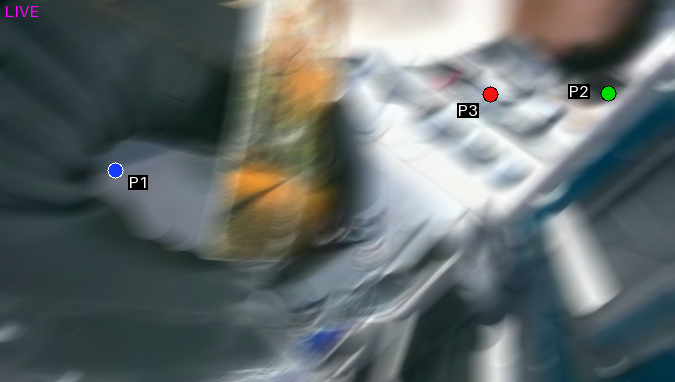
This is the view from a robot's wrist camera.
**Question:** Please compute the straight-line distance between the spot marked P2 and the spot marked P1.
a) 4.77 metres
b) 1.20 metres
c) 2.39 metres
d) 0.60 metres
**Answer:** c

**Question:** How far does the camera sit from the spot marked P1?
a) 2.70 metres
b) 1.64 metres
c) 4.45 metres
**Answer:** b

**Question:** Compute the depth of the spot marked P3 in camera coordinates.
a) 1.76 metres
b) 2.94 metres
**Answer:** a

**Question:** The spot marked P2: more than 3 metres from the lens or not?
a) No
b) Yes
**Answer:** a

